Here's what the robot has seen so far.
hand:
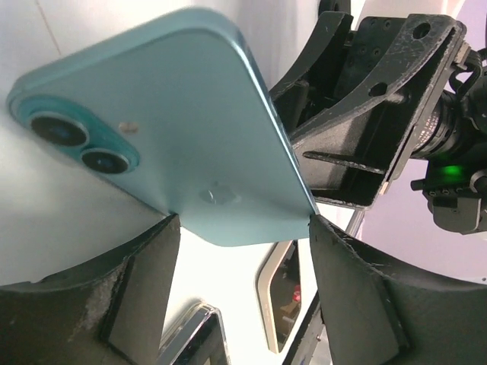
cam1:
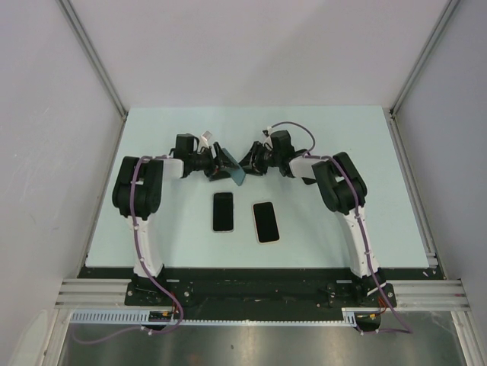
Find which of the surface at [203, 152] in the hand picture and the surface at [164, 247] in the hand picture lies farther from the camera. surface at [164, 247] in the hand picture
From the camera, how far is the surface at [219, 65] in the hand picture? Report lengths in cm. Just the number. 6.6
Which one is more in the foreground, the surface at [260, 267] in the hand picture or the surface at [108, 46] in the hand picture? surface at [108, 46] in the hand picture
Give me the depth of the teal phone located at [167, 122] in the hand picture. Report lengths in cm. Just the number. 8.3
